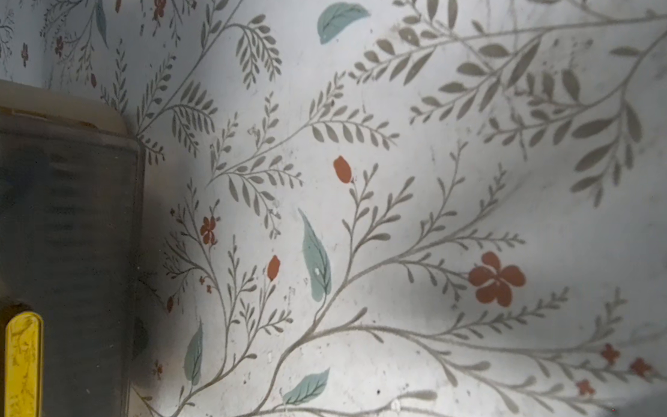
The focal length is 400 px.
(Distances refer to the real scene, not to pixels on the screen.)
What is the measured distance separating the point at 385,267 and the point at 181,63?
150mm

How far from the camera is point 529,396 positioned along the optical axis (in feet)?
0.315

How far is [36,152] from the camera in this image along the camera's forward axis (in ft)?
0.584

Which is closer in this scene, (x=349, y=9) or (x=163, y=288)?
(x=349, y=9)

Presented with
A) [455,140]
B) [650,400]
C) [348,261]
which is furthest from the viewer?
[348,261]

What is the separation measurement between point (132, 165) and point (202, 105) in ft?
0.142

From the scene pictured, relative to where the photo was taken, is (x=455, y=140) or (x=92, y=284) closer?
(x=455, y=140)

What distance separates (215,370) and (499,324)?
0.141 meters

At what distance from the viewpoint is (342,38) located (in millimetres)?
146

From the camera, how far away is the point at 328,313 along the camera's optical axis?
14.7cm

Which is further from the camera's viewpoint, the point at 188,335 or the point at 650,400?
the point at 188,335

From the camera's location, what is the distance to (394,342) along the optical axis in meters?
0.127

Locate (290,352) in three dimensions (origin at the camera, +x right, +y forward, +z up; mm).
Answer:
(-16, 160, -53)

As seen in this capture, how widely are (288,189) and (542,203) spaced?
9.7cm

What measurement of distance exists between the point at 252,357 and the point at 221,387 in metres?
0.029

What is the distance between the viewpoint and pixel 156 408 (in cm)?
23.1

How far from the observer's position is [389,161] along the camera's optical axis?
131 mm

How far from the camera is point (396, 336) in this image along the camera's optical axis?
4.96 inches

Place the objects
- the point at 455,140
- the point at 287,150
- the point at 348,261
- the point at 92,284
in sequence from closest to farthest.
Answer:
1. the point at 455,140
2. the point at 348,261
3. the point at 287,150
4. the point at 92,284

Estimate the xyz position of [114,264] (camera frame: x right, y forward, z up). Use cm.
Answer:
(-10.1, 21.1, -2.6)

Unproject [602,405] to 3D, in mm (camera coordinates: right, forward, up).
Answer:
(64, 84, -44)

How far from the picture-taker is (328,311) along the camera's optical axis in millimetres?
147

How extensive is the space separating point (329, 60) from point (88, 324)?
0.520ft
